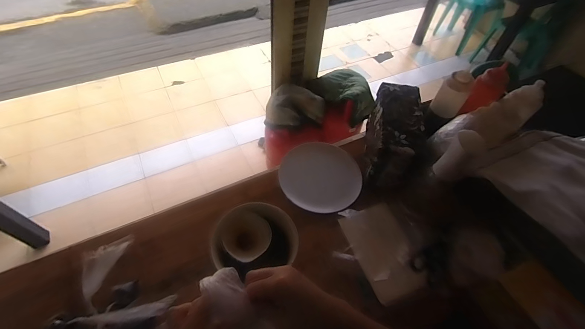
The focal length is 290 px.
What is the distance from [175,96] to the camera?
7.063ft

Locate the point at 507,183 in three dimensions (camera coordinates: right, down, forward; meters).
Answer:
(0.456, 0.041, 0.611)

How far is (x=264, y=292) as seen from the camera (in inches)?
13.37

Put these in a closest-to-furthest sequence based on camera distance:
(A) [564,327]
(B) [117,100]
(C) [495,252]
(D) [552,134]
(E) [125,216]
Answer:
(A) [564,327], (C) [495,252], (D) [552,134], (E) [125,216], (B) [117,100]

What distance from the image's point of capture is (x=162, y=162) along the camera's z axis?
1812 millimetres

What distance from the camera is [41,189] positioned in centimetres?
155.2

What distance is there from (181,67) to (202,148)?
33.63 inches

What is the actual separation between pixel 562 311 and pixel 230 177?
1.508 metres

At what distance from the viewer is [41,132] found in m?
1.828

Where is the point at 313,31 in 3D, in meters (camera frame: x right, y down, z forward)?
(0.097, -0.613, 1.329)

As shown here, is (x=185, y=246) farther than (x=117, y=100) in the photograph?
No

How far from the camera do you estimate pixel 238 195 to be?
74.3 centimetres

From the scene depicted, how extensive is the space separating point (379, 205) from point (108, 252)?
0.604 meters

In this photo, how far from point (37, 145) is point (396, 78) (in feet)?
8.482

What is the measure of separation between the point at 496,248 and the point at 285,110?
928mm

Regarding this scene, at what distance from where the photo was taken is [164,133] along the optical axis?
1923 mm

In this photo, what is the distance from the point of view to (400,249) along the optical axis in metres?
0.656

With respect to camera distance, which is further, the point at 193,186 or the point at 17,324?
the point at 193,186

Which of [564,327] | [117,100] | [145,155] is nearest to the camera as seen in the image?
[564,327]

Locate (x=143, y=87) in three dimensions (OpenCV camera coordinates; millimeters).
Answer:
(-1124, -579, 2164)

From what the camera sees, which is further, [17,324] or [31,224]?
[31,224]

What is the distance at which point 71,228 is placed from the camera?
4.989 feet

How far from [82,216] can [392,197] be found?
1.622 m
